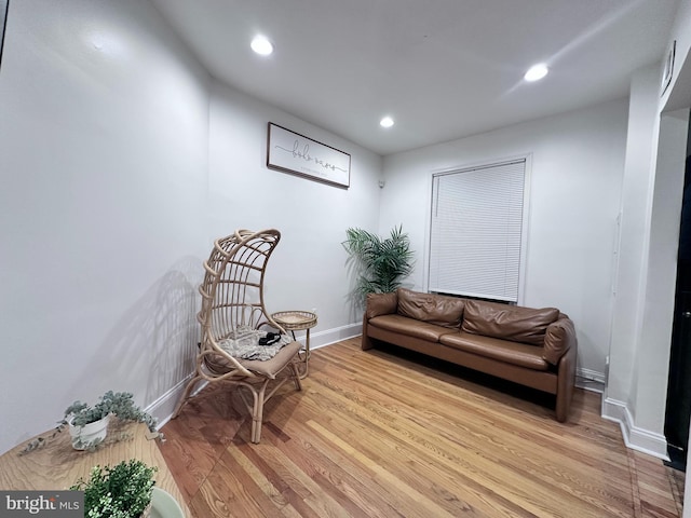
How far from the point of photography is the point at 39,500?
2.08 ft

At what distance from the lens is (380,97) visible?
8.34ft

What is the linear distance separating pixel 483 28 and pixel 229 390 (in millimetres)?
3388

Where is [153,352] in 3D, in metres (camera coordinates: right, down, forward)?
(-1.30, 0.63, 1.71)

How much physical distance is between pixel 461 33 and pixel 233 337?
2830mm

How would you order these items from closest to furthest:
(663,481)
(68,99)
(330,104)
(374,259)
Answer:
(68,99) < (663,481) < (330,104) < (374,259)

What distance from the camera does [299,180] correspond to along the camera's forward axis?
3.07 meters

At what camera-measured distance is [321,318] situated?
11.1 ft

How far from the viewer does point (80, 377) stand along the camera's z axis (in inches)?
48.5

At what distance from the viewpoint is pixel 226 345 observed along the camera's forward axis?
1.94 metres

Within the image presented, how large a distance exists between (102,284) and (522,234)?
145 inches

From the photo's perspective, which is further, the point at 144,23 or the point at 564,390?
the point at 564,390

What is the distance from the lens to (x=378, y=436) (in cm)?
175

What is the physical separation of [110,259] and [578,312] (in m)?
3.88

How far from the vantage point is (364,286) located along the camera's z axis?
3.91 metres

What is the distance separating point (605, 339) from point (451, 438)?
194 centimetres

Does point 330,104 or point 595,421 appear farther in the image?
point 330,104

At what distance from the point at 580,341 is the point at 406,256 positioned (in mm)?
2130

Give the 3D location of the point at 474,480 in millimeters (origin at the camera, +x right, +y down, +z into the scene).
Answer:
(728, 1252, 1428)

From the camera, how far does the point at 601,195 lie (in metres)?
2.48

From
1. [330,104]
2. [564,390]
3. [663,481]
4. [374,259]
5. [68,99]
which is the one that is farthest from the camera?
[374,259]

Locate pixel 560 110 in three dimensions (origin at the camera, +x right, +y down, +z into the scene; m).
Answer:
(2.23, -1.54, 2.62)

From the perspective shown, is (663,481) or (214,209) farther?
(214,209)
